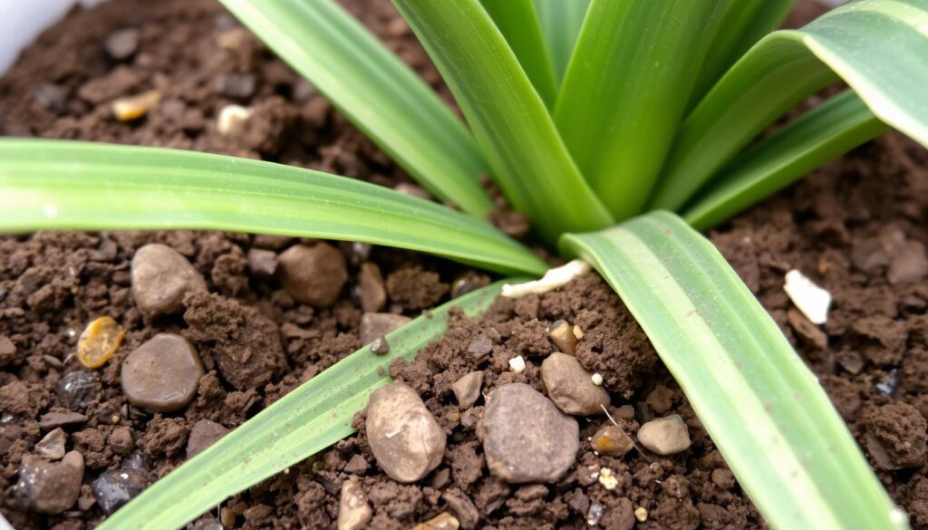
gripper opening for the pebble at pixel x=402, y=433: 1.5 centimetres
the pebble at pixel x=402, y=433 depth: 25.2 centimetres
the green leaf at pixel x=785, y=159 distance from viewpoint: 28.5 centimetres
